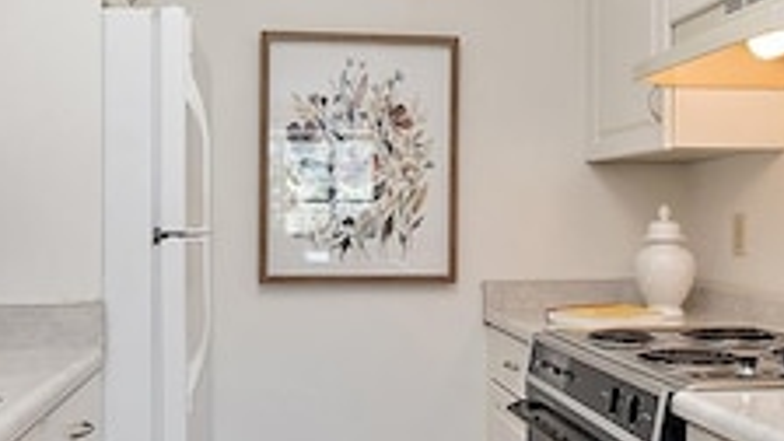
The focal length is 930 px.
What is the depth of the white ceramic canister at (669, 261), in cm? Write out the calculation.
Edges: (663, 204), (675, 318)
True span ≈ 32.5 cm
Span in pixels = √((675 - 663)² + (318 - 204)²) = 115 px
Depth = focal length · true span / span in pixels = 930 · 32.5 / 115 = 262.8 cm
